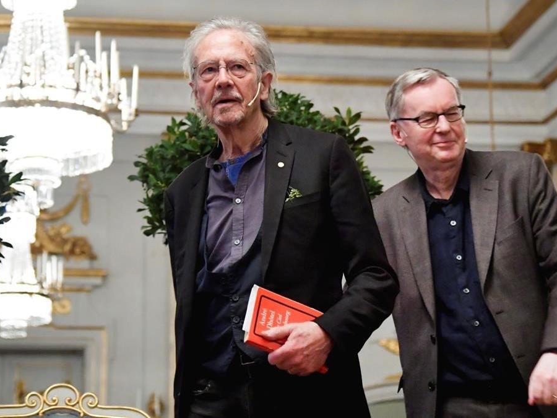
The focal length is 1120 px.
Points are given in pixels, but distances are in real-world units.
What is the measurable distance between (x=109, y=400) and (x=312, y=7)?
3.50 m

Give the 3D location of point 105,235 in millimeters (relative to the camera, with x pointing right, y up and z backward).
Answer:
(-1412, -217, -9168)

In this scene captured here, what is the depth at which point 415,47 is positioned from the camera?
923 cm

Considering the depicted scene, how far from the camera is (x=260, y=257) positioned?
2.35m

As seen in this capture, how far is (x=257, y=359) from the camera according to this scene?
7.53ft

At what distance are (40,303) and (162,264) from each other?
2.49m

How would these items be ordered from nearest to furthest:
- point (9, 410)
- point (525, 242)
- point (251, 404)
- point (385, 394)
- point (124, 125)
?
point (251, 404), point (525, 242), point (9, 410), point (124, 125), point (385, 394)

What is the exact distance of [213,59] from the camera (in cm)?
248

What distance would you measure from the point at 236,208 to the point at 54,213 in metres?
6.86

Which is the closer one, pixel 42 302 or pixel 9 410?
pixel 9 410

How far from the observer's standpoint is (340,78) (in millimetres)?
9450

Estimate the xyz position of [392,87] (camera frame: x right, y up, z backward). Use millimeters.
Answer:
(300, 320, -2958)

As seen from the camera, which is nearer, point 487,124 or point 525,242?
point 525,242

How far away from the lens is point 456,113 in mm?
2834

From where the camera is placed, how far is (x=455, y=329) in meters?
2.65

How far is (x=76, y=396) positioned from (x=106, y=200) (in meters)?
4.72

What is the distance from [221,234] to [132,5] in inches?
260

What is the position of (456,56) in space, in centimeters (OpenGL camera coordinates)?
(147, 126, -930)

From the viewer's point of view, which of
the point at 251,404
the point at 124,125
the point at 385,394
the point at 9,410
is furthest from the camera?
the point at 385,394

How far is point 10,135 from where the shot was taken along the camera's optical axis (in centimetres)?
285

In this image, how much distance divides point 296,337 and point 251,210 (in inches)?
14.8

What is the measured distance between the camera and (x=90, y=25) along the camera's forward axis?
8871 millimetres

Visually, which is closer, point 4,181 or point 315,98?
point 4,181
